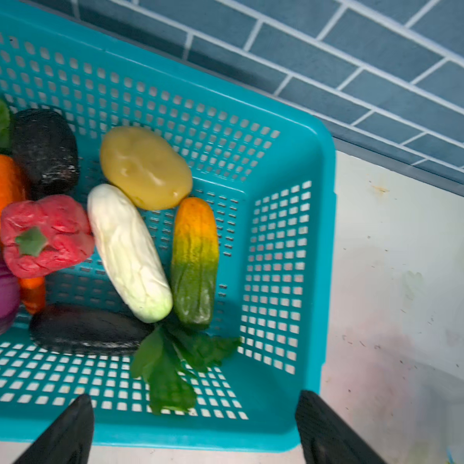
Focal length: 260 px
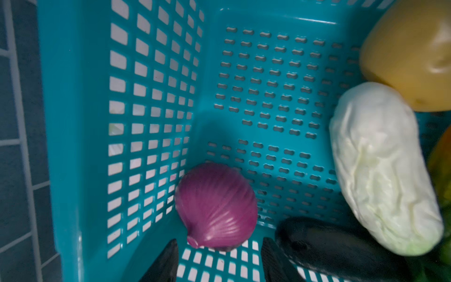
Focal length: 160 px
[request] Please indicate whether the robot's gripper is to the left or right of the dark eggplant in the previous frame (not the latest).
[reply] right
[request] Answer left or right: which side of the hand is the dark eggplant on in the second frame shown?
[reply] right
